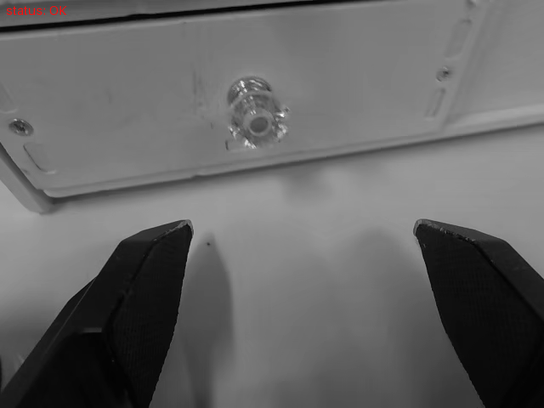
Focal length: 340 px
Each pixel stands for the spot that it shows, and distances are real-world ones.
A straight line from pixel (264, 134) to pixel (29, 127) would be 6.9 centimetres long.
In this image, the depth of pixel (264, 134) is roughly 10.6 centimetres.
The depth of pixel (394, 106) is 11.6 centimetres.
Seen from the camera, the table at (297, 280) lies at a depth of 10.1 centimetres.
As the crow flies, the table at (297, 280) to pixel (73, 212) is 8.5 centimetres.
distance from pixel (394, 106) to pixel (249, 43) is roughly 5.6 centimetres
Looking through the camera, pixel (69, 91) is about 9.0 centimetres away.
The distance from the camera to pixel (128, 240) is 7.5 centimetres.
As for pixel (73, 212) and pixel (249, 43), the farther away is pixel (73, 212).
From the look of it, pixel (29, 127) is 9.6 centimetres from the camera.
